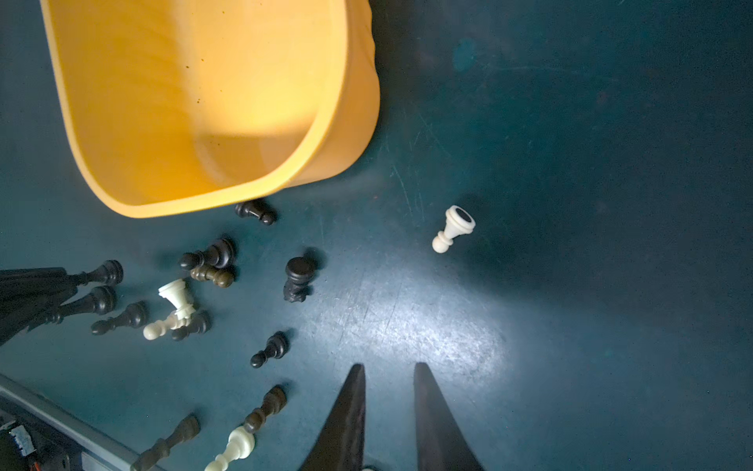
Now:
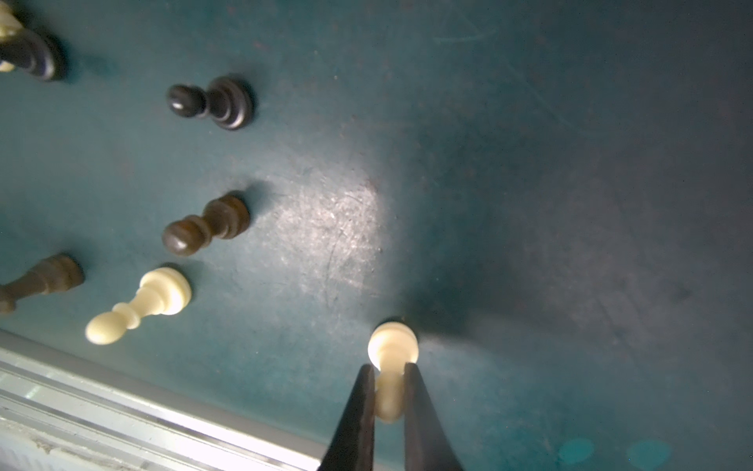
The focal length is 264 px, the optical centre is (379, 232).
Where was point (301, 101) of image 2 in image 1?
[308, 343]
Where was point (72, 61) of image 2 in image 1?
[213, 319]
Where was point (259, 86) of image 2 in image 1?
[289, 336]
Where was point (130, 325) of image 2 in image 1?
[223, 469]
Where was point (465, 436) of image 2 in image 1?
out of view
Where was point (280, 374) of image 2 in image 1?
out of view
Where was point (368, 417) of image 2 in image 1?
on the gripper
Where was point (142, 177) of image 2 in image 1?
[235, 375]
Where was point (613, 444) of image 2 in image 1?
out of view
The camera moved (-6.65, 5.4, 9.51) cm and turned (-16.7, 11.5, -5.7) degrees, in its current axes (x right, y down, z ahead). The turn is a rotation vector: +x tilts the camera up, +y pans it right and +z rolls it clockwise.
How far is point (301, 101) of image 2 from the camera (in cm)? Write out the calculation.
Match in image 1: (308, 343)
Lens distortion: small, but non-square pixels can throw off triangulation
Depth by eye ≈ 9.2 cm
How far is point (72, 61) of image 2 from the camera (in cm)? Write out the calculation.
Match in image 1: (213, 319)
Lens distortion: small, but non-square pixels can throw off triangulation
Depth by eye ≈ 10.1 cm
